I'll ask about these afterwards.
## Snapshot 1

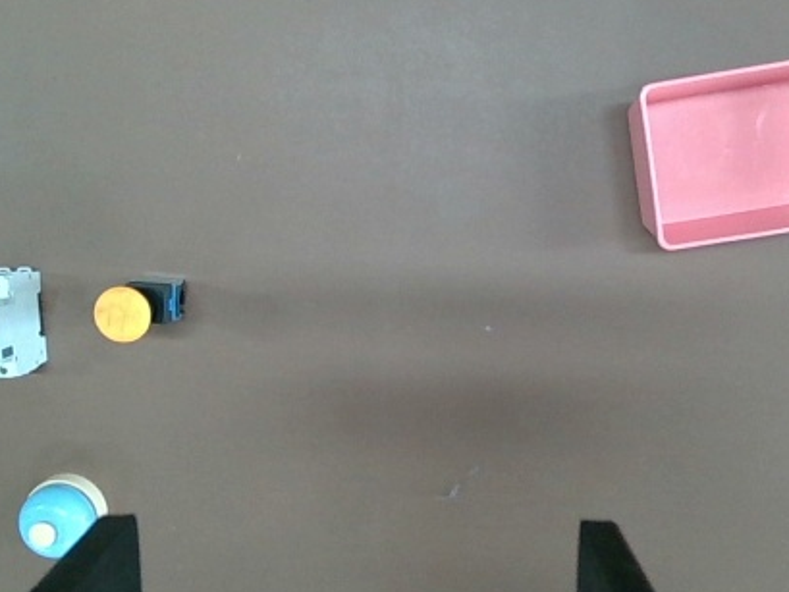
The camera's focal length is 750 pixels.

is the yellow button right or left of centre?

left

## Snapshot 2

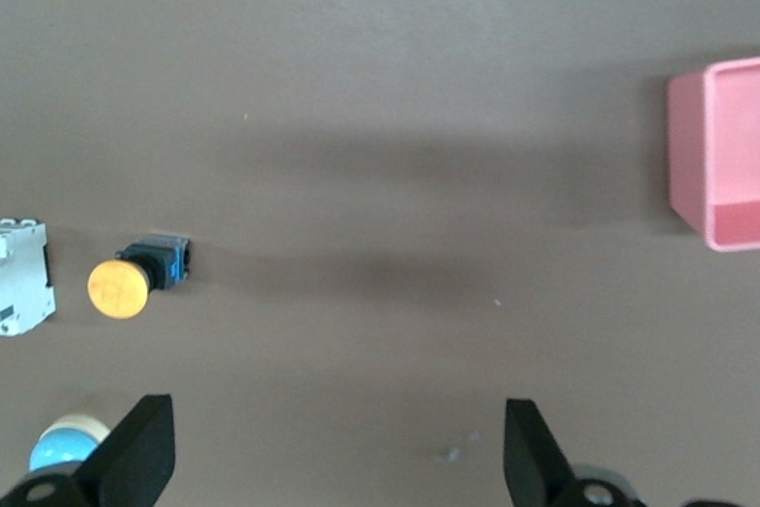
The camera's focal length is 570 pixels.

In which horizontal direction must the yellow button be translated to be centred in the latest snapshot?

right

